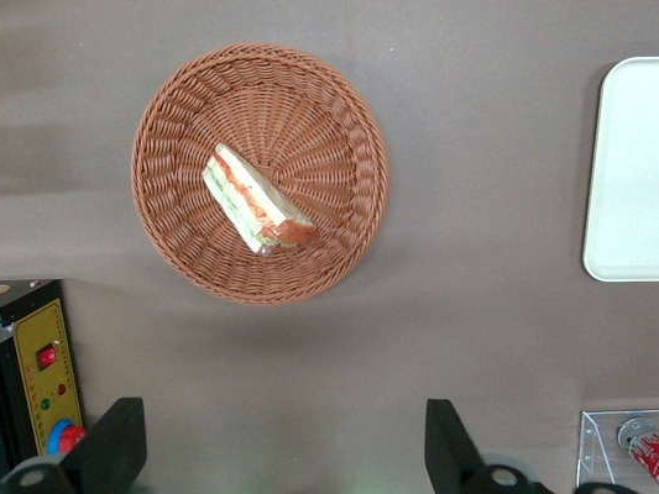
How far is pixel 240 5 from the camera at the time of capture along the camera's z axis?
0.549 m

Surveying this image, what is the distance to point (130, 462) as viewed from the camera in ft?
0.449

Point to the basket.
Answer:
(261, 172)

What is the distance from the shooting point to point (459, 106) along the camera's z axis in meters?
0.568

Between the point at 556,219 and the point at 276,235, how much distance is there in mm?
353

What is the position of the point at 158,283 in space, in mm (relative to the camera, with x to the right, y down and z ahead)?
(-224, 48, 625)

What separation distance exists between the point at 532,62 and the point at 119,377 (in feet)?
2.180

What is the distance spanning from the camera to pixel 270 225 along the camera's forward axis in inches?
18.92

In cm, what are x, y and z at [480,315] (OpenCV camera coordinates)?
(19.6, 8.9, 62.4)

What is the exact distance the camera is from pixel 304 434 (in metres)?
0.669

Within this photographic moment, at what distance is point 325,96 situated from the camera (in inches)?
21.33

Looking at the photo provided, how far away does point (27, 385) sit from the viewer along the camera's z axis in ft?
1.788

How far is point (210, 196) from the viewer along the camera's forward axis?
583 mm

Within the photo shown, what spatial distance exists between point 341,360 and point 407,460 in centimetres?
18.0

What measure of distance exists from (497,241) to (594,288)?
0.141 m

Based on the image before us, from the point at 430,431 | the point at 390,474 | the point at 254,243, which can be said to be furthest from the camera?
the point at 390,474

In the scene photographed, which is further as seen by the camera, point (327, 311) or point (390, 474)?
point (390, 474)

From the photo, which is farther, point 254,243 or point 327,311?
point 327,311
